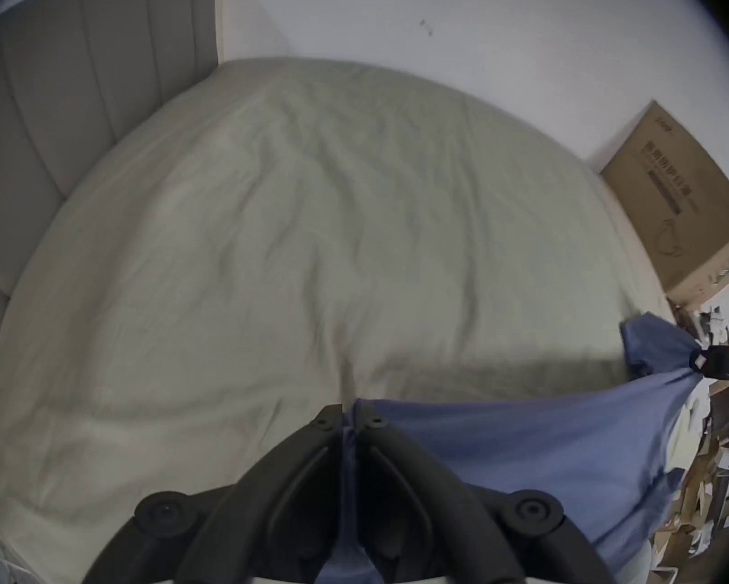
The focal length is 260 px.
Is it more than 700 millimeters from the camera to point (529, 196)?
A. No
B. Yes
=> A. No
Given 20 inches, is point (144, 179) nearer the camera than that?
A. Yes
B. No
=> A. Yes
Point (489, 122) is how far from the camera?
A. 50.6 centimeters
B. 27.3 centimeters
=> A. 50.6 centimeters
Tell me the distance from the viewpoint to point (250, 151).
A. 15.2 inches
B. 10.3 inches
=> B. 10.3 inches
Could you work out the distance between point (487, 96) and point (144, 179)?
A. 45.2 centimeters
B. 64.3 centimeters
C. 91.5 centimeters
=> C. 91.5 centimeters
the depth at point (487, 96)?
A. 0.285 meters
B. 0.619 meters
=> B. 0.619 meters
